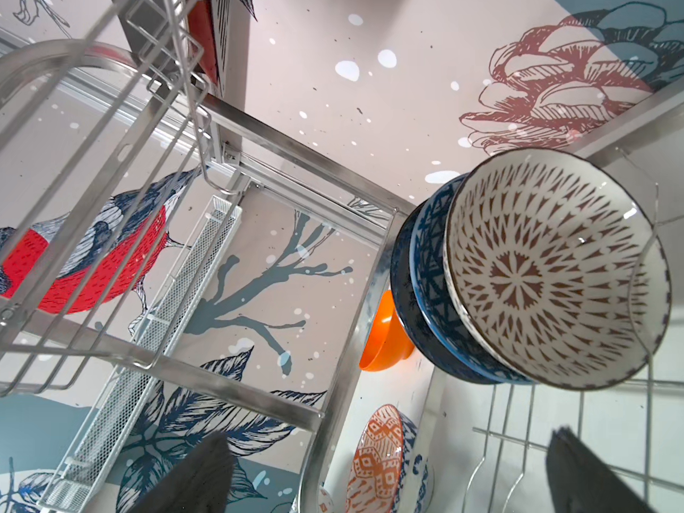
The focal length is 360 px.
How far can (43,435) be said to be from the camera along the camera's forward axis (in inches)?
24.76

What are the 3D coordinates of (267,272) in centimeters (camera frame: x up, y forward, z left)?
(-2.8, 74.8, 14.3)

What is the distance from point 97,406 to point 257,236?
0.362 m

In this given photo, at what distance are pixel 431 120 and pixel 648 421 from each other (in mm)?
373

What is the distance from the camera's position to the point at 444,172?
1.733 feet

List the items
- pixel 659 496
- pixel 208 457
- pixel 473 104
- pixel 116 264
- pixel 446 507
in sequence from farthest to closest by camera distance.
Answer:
1. pixel 116 264
2. pixel 473 104
3. pixel 446 507
4. pixel 659 496
5. pixel 208 457

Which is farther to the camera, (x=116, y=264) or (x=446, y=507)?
(x=116, y=264)

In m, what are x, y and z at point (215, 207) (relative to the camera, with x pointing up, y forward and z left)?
(0.081, 0.655, 0.213)

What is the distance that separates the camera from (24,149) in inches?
27.29

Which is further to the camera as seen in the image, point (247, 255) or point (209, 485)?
point (247, 255)

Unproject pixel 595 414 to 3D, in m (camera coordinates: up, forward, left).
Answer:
(-0.095, 0.213, -0.163)

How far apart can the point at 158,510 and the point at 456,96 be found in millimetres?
429

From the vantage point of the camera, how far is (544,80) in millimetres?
331

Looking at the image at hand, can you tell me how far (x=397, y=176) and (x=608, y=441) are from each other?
1.526ft

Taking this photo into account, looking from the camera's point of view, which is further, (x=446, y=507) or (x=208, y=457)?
(x=446, y=507)

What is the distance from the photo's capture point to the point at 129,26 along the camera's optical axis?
0.248 m

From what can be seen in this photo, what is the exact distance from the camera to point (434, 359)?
0.200 m

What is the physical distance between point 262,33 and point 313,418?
42.5 centimetres

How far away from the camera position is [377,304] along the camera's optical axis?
26.6 centimetres

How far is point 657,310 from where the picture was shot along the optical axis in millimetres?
154

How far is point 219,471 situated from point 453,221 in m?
0.129

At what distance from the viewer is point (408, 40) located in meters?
0.368

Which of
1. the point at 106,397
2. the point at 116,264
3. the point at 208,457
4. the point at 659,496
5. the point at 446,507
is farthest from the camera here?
the point at 116,264
